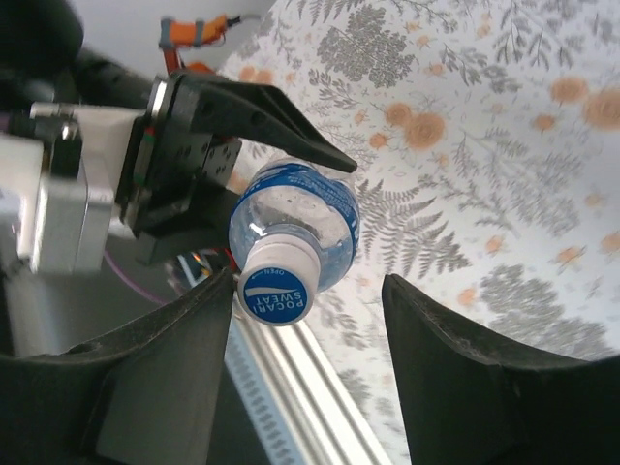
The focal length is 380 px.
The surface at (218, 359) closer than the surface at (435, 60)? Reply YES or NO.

YES

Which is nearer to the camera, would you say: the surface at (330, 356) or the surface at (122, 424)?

The surface at (122, 424)

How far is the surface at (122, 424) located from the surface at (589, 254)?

39.1 cm

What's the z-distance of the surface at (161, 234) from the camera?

20.4 cm

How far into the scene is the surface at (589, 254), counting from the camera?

33.7 cm

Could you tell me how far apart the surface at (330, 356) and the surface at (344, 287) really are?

8.1 cm

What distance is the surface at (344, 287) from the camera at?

44.9 cm

